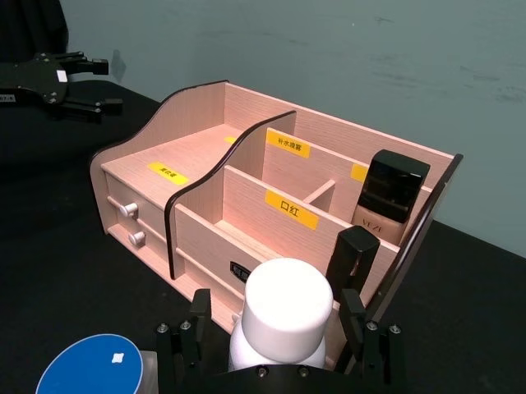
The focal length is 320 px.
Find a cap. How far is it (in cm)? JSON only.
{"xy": [395, 176], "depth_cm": 22.5}
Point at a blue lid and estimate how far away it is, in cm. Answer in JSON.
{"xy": [103, 363], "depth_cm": 18.3}
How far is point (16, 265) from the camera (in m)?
0.307
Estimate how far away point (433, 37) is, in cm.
36.3
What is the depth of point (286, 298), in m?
0.122
